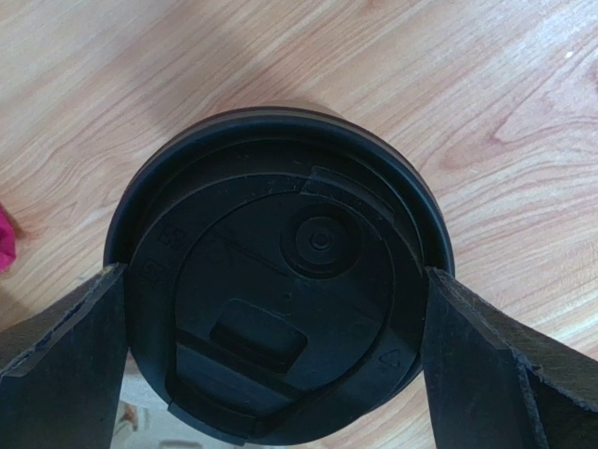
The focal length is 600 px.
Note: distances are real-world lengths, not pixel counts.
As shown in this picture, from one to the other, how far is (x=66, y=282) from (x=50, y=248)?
0.017 meters

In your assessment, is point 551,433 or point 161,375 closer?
point 551,433

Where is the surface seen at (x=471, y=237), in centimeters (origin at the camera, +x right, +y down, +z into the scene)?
(6.9, 0.5, 24.5)

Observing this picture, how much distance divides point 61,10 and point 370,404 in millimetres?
174

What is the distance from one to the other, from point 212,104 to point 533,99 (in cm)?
12.0

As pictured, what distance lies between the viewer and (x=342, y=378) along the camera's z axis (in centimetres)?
14.6

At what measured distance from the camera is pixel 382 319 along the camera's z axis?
14.0 cm

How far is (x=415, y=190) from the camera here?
0.141 m

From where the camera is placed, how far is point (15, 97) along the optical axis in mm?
228

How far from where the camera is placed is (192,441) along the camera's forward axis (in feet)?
0.940

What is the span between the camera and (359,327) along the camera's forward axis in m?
0.140

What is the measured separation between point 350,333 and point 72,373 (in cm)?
6.3

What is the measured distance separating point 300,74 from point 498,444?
15.8 cm

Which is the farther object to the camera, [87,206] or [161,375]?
[87,206]

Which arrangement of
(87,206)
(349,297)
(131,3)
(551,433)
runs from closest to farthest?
(551,433)
(349,297)
(131,3)
(87,206)

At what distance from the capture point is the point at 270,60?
0.725 feet

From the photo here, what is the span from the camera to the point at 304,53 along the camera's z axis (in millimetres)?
219

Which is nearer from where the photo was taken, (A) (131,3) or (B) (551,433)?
(B) (551,433)

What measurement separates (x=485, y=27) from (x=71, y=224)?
0.179 metres

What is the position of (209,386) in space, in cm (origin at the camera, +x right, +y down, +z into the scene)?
(-2.2, 3.9, 14.7)

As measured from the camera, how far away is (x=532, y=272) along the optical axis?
0.250 metres

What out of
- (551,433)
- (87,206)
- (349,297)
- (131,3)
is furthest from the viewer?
(87,206)

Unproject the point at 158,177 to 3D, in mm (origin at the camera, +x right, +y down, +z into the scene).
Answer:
(-34, -11, 143)
